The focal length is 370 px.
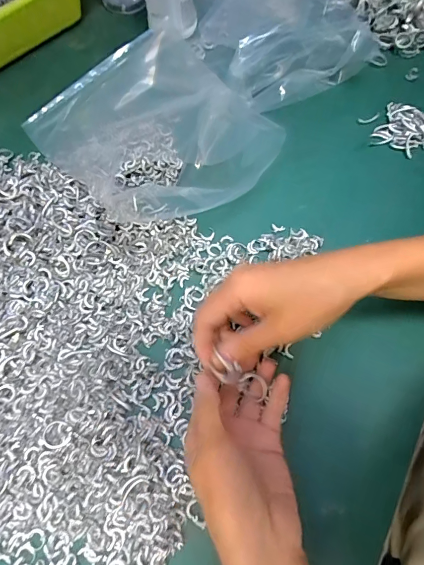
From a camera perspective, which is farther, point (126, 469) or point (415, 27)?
point (415, 27)

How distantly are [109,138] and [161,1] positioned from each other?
7.56 inches

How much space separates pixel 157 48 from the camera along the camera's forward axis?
45.0 centimetres

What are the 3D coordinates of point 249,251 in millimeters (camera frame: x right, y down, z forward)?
(38, -31, 375)

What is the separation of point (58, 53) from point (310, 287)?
0.486 meters

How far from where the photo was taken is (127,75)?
453 mm

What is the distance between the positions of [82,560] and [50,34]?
0.617 meters

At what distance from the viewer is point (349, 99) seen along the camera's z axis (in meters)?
0.454

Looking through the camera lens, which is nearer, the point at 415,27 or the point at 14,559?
the point at 14,559

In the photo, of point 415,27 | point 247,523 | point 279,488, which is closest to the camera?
point 247,523

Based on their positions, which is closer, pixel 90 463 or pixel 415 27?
pixel 90 463

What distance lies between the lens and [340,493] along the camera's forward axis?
11.54 inches

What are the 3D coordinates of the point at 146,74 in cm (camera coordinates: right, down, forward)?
(-8.0, -25.3, 45.7)

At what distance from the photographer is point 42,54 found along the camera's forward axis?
0.509 meters

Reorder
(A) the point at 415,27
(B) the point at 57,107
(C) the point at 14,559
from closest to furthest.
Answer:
1. (C) the point at 14,559
2. (B) the point at 57,107
3. (A) the point at 415,27

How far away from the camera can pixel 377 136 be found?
0.432 meters

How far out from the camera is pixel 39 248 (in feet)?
1.147

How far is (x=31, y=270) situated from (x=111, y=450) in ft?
0.566

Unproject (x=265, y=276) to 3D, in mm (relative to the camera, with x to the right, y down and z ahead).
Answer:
(34, -4, 239)

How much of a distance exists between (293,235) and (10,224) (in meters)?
0.276

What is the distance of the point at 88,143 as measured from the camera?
17.13 inches

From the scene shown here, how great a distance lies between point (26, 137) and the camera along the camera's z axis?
44.6 cm
